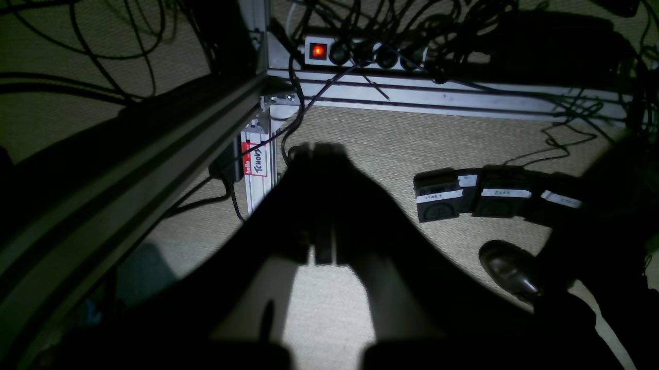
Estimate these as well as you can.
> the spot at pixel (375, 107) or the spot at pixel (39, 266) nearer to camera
spot at pixel (39, 266)
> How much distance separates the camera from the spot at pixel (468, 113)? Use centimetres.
53.8
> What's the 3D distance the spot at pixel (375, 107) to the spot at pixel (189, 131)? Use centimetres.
36.8
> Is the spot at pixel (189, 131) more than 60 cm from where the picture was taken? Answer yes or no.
no
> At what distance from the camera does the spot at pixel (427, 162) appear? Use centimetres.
64.8
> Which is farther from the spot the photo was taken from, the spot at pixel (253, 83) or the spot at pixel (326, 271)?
spot at pixel (326, 271)
